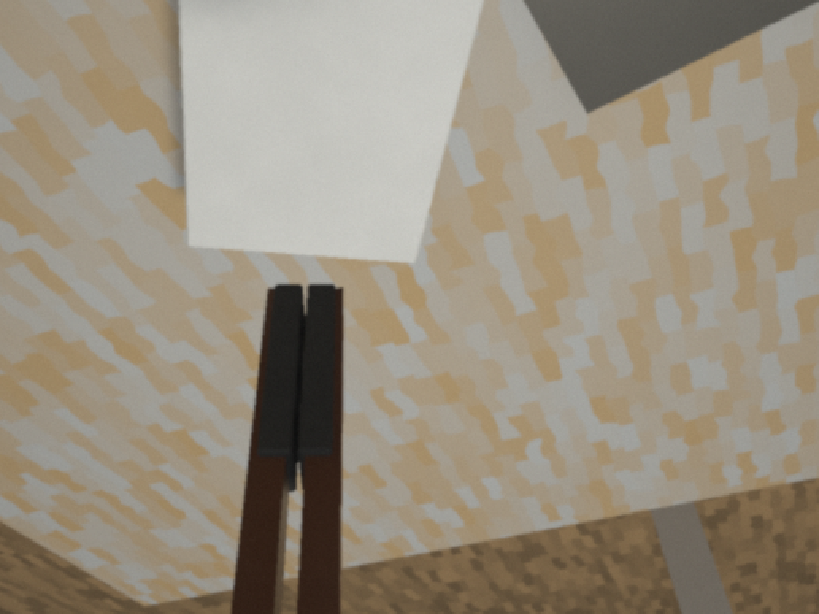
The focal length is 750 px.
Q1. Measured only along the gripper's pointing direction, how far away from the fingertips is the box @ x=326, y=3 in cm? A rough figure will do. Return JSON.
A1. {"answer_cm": 10}

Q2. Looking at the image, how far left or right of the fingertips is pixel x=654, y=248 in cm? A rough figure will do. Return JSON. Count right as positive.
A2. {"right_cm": 14}

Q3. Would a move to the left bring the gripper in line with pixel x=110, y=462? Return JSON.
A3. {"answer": true}

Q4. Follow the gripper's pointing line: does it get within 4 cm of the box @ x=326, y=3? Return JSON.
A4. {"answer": true}

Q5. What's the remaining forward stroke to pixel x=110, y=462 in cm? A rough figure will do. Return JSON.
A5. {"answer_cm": 13}

